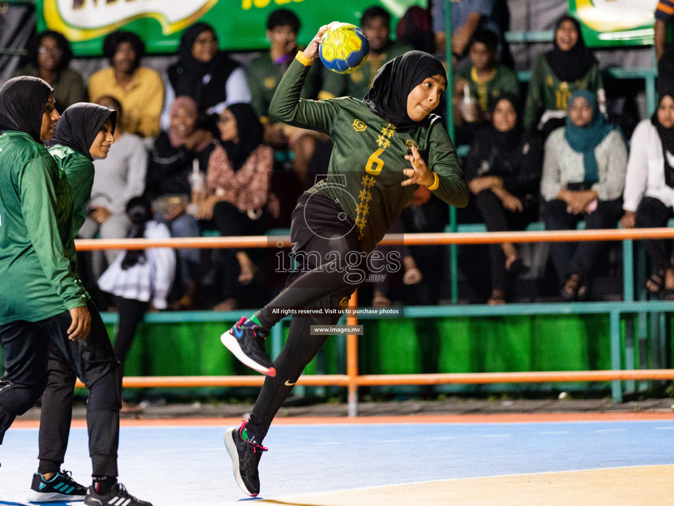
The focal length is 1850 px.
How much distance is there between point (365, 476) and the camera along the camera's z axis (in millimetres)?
9641

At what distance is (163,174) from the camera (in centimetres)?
1673

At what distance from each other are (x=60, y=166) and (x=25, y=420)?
631 centimetres

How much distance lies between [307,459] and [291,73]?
2.69m

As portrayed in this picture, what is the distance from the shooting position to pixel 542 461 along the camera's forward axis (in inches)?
405

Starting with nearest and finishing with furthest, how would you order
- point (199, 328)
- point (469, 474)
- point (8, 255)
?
1. point (8, 255)
2. point (469, 474)
3. point (199, 328)

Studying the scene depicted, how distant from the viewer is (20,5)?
59.8 ft

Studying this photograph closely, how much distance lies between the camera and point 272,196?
53.5 feet

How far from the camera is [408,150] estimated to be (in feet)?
29.8

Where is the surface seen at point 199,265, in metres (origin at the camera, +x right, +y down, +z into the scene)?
(-1.23, 0.11, 16.56)

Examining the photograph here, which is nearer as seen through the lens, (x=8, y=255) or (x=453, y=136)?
(x=8, y=255)

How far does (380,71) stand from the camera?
9.26 metres

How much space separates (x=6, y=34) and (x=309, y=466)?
29.4 feet

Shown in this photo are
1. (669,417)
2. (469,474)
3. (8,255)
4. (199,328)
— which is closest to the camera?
(8,255)

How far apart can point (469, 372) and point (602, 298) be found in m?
1.34

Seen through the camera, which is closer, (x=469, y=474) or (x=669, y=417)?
(x=469, y=474)

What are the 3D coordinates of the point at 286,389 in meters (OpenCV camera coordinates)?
(-0.25, 0.66, 8.96)

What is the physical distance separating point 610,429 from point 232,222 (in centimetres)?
469

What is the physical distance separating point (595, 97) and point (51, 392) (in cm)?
837

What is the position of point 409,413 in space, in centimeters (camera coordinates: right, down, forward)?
(56, 125, 1439)

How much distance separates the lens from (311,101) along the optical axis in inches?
368

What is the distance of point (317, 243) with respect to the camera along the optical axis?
29.2 ft

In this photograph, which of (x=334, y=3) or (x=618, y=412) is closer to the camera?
(x=618, y=412)
